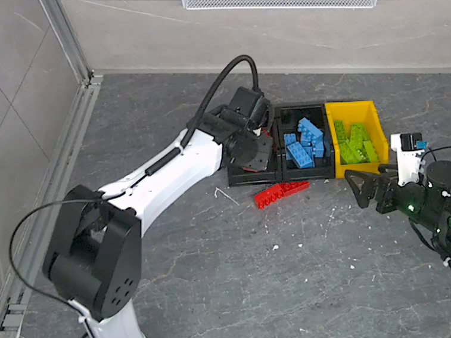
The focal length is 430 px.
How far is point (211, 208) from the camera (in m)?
0.967
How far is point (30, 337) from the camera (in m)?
0.801
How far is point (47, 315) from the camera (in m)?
0.826
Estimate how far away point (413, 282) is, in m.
0.863
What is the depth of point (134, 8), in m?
1.105
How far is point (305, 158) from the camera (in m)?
0.999
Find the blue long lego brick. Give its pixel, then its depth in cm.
(305, 161), 99.7 cm
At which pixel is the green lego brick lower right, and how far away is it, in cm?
(370, 153), 101.9 cm
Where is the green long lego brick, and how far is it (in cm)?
(357, 133), 105.1 cm
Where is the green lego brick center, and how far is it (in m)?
(351, 152), 1.034 m
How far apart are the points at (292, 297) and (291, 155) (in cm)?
30.6
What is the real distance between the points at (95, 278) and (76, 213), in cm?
7.3
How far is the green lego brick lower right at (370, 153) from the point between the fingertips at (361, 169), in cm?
17.3
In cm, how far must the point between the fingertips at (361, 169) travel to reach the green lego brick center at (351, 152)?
18.0
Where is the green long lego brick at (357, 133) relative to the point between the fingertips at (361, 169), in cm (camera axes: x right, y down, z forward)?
2.9, -6.0, 19.6
